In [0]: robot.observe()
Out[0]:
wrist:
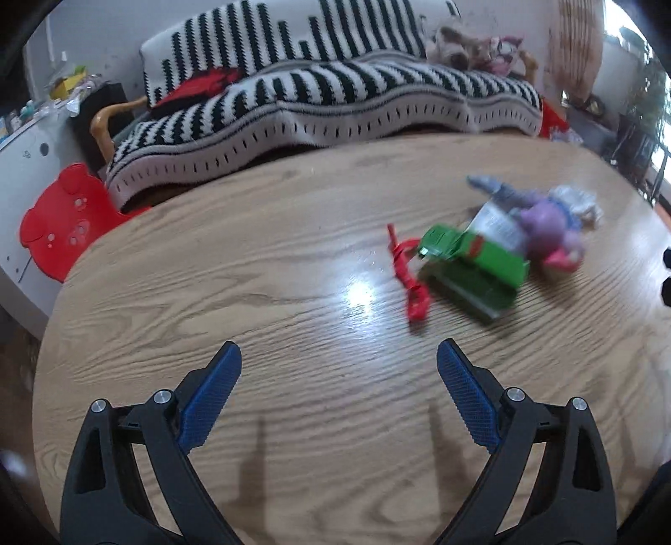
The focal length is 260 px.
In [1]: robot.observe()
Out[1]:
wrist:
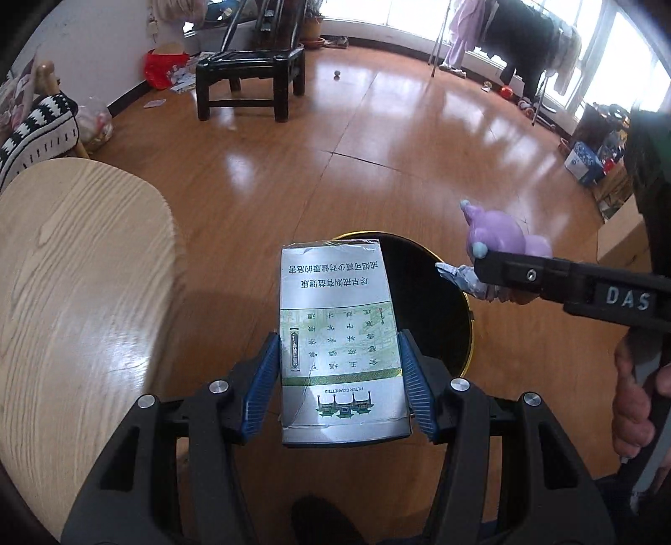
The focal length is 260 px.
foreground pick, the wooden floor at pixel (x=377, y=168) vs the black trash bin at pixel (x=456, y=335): The black trash bin.
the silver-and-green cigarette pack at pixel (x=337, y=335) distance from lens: 0.114 m.
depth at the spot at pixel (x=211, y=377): 0.454 m.
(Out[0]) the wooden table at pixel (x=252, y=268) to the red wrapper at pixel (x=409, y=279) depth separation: 0.028 m.
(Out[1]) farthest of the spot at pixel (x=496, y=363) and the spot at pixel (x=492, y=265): The spot at pixel (x=496, y=363).
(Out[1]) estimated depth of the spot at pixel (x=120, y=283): 0.085 m.
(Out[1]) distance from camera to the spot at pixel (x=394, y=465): 0.405 m.
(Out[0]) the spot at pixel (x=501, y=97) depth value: 0.603 m.
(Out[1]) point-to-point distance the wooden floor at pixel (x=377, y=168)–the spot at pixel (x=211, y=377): 0.785 m.
